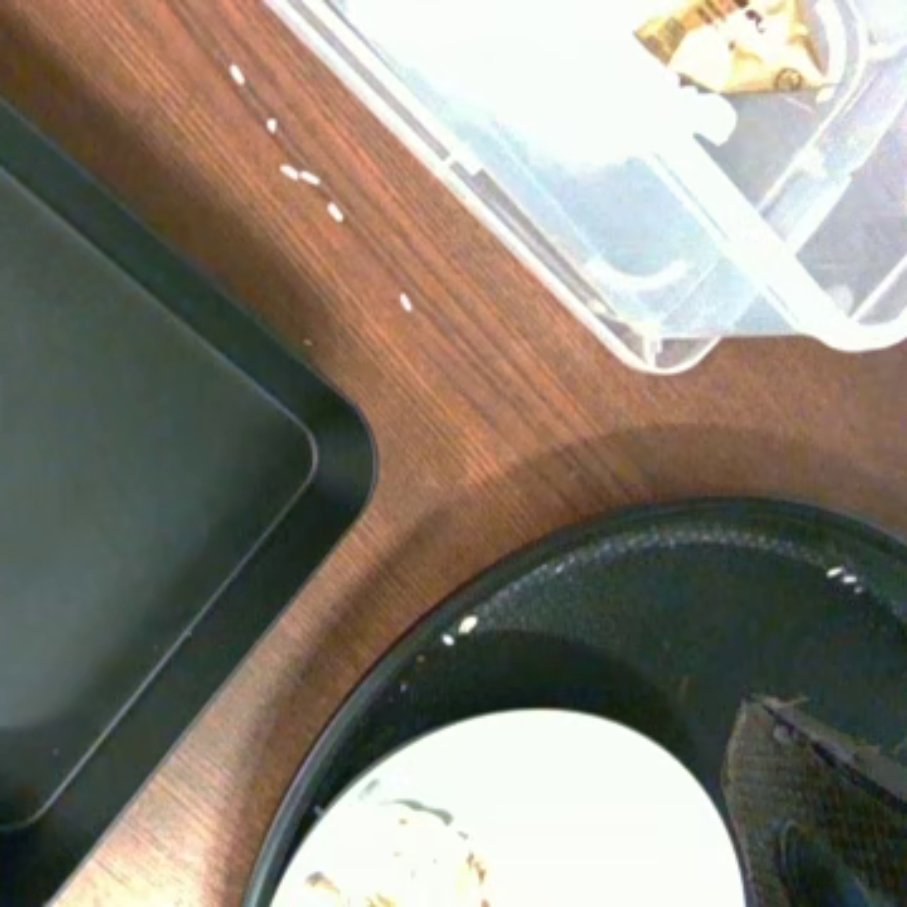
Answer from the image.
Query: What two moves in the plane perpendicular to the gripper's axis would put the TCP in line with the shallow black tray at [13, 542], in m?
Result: 0.102 meters to the left; 0.066 meters down
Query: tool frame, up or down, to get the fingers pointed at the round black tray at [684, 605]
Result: down
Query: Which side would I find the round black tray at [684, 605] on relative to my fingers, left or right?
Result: right
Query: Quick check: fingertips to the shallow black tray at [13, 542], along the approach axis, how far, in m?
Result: about 0.149 meters
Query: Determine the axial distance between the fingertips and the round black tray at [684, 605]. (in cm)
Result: about 18.7 centimeters
